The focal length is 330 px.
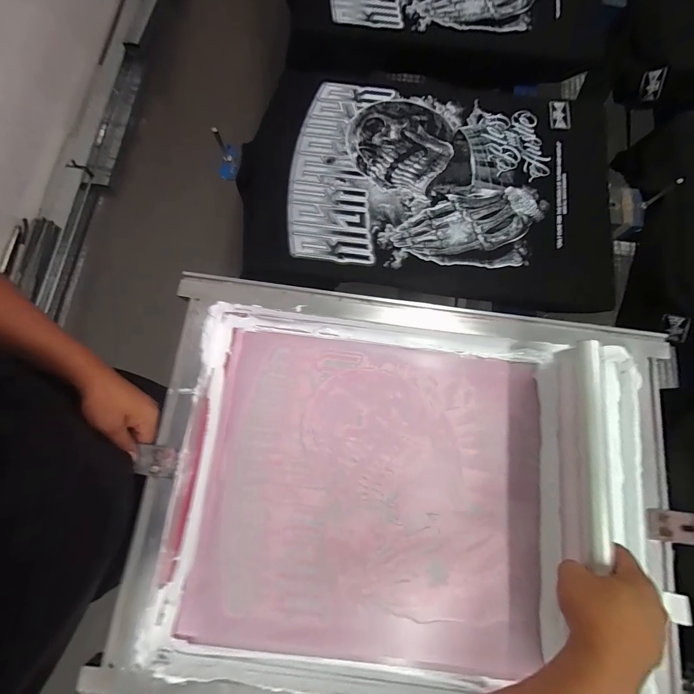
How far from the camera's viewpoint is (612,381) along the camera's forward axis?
19.62 inches

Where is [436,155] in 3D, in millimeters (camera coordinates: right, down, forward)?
(158, -339, 591)

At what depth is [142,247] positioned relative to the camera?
1621 millimetres

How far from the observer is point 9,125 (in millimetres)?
1276

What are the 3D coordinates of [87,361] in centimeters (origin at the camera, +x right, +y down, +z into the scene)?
(-31.4, 1.7, 40.5)

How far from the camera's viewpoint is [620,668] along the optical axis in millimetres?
255

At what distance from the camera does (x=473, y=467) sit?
0.47m

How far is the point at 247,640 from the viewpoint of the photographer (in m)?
0.42

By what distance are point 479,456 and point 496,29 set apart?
80.1 centimetres

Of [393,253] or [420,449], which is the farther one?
[393,253]

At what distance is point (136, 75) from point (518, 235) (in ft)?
6.63

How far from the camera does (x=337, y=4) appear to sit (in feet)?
2.18

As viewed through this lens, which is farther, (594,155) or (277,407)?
(594,155)

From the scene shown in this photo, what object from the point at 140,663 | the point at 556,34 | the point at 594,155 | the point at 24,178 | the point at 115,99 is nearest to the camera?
the point at 140,663

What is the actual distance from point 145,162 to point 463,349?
1922 millimetres

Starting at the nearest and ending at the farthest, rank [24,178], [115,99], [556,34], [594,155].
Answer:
[594,155], [556,34], [24,178], [115,99]

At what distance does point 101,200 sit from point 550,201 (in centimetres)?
177.8

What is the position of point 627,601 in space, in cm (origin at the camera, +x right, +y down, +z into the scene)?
(24.0, 21.9, 28.6)

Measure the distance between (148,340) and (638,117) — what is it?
195.9cm

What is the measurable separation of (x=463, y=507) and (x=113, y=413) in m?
0.47

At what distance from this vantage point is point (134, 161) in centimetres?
159.7

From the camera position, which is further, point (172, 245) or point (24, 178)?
point (172, 245)

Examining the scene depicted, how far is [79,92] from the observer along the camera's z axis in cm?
145.4
